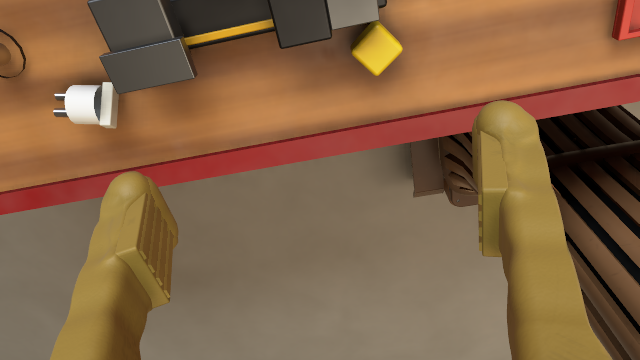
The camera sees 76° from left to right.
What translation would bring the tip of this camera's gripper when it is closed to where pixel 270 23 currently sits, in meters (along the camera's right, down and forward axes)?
(-0.030, -0.099, 0.128)

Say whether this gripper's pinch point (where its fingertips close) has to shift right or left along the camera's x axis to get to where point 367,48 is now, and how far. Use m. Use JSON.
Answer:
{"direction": "right", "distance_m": 0.034}

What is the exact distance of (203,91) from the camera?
0.305 m

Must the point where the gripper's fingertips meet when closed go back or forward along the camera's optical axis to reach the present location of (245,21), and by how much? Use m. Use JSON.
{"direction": "forward", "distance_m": 0.131}

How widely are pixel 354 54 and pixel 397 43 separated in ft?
0.095

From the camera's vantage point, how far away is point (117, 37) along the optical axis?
0.842 feet

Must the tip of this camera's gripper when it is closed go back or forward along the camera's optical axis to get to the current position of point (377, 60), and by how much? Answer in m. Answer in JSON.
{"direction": "forward", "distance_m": 0.138}

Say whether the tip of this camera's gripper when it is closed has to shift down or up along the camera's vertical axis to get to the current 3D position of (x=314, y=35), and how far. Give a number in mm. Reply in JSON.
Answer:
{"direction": "up", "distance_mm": 87}

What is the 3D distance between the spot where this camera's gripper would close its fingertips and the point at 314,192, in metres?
1.221

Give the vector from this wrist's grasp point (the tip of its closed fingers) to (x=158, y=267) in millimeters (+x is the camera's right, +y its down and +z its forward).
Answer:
(-43, 26, -22)

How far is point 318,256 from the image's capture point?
1515 mm

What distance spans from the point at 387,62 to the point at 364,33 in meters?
0.024

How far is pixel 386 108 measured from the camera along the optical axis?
0.312m

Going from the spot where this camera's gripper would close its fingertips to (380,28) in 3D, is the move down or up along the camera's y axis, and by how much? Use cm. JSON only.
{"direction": "up", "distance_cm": 9.6}

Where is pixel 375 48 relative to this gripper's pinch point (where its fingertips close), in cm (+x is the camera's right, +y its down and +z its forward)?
(3.9, -8.5, 13.4)

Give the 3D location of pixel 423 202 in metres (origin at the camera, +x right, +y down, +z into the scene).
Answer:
(0.349, 0.076, 1.376)

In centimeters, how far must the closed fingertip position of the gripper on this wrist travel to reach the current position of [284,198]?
124.1

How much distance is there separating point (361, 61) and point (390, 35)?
2.5 centimetres

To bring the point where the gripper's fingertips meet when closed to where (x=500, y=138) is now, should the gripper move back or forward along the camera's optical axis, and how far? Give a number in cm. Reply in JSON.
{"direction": "back", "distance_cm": 2.8}

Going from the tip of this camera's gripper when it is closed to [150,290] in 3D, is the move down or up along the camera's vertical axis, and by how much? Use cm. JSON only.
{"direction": "down", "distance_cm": 3.2}
